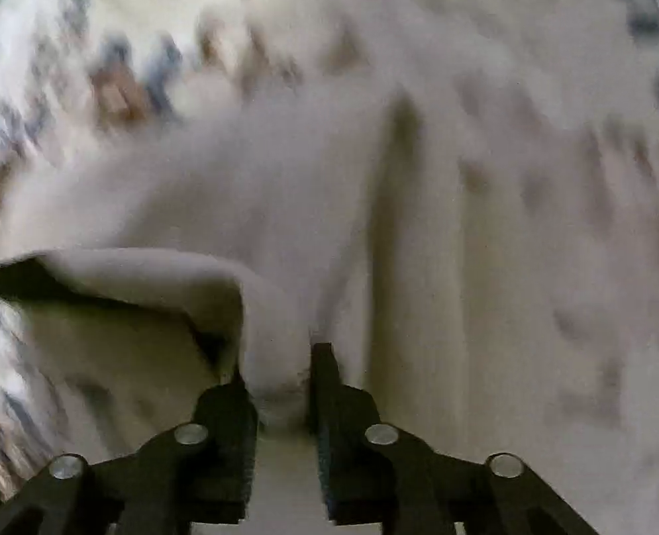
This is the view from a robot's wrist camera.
depth reading for the spot at (438, 334) - 17.0 cm.
distance camera to the spot at (566, 275) - 15.4 cm.
depth reading for the spot at (187, 434) - 7.8 cm.
depth to the spot at (324, 155) - 18.9 cm.
excess range of the spot at (232, 534) relative to the spot at (356, 501) - 13.8 cm.
the spot at (440, 129) depth value - 17.9 cm.
